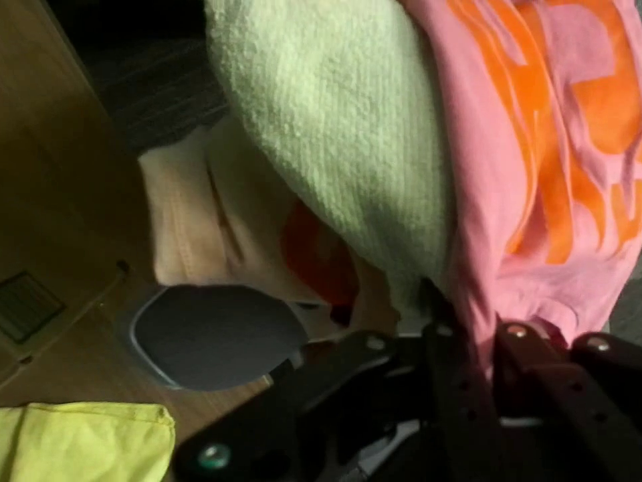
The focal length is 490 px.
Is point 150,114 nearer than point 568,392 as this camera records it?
No

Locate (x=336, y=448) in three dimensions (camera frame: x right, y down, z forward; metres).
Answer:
(0.004, 0.047, 0.112)

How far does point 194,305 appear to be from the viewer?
0.230 m

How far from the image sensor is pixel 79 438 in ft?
1.868

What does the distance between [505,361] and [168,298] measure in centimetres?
15.8

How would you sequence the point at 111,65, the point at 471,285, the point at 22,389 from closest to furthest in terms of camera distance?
the point at 471,285 → the point at 22,389 → the point at 111,65

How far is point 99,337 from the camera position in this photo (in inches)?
22.14

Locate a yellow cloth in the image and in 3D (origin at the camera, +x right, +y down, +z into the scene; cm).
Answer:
[60, 441], at (-28.3, 21.9, 56.3)

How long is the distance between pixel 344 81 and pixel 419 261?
0.053 m

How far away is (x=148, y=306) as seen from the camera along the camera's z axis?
226 millimetres

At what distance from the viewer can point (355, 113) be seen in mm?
131

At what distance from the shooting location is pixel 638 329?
1563 millimetres

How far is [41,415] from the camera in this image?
55.8cm

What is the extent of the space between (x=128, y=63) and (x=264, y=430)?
128.2cm

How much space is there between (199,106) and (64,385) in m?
0.828

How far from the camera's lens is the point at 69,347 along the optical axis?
558mm

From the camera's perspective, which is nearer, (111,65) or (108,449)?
(108,449)

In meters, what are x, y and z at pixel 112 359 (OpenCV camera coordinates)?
(-0.231, 0.133, 0.570)
